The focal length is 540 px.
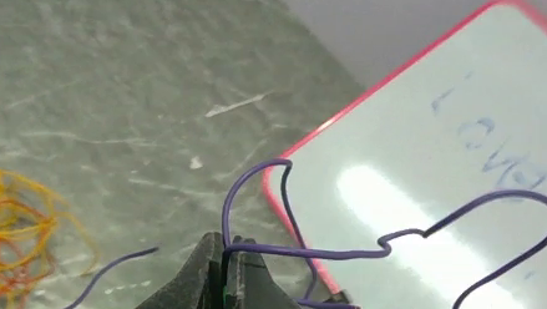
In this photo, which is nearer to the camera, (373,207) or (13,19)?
(373,207)

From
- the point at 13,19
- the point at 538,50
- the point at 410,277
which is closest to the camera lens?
the point at 410,277

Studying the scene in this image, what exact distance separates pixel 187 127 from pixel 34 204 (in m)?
0.171

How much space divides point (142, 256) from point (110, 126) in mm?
140

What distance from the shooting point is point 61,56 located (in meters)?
0.548

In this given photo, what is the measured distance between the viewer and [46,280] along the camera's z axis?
1.345ft

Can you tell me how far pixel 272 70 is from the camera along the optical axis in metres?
0.654

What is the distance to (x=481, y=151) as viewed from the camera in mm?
480

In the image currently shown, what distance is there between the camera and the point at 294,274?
49.6cm

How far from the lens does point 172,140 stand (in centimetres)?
53.6

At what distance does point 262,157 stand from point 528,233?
0.848ft

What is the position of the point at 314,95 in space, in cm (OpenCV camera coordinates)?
(4.8, -7.0, 65.4)

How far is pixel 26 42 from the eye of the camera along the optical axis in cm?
54.2

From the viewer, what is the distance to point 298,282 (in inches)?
19.39

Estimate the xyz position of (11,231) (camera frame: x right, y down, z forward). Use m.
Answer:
(-0.211, 0.062, 0.423)

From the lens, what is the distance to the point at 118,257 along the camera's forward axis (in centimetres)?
44.4

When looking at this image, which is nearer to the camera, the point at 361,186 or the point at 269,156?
the point at 361,186

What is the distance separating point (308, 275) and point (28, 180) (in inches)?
10.35

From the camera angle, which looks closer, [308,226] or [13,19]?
[308,226]

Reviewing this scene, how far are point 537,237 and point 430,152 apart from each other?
11.2 centimetres

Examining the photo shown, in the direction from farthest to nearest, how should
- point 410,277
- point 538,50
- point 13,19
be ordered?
point 13,19, point 538,50, point 410,277

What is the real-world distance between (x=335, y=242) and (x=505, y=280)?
14.2 centimetres

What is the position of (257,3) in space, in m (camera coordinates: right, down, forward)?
(-0.022, -0.199, 0.723)
